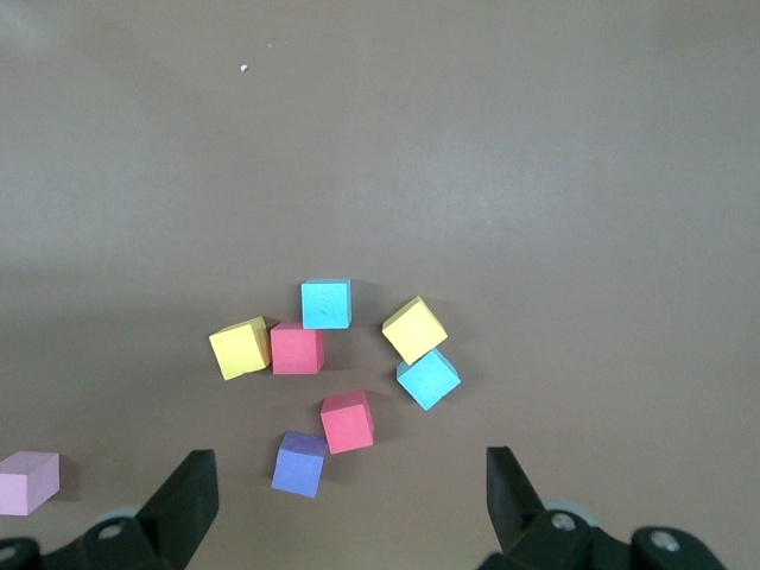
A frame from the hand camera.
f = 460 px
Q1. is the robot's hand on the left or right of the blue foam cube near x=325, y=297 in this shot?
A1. Right.

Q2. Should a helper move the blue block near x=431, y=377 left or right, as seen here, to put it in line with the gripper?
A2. Left.

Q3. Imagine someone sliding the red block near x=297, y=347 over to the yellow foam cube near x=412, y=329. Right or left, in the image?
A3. Right.

